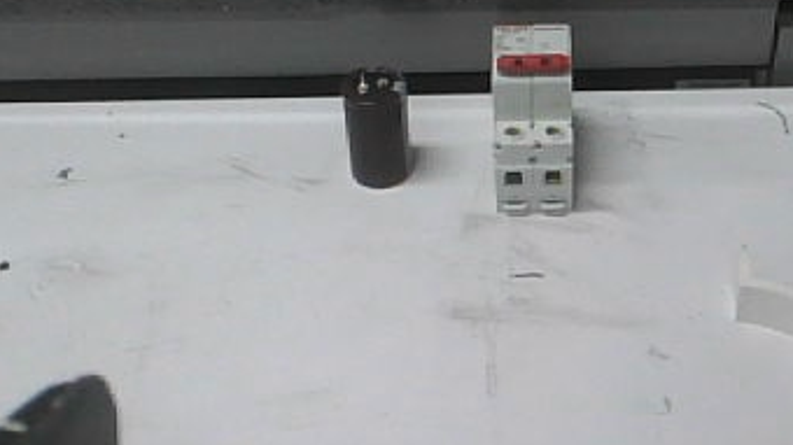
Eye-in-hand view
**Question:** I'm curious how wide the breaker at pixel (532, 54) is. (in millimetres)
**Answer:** 34 millimetres

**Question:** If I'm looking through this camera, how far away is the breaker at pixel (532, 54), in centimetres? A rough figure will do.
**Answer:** 50 centimetres

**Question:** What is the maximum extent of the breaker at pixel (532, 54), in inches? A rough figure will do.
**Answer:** 3 inches

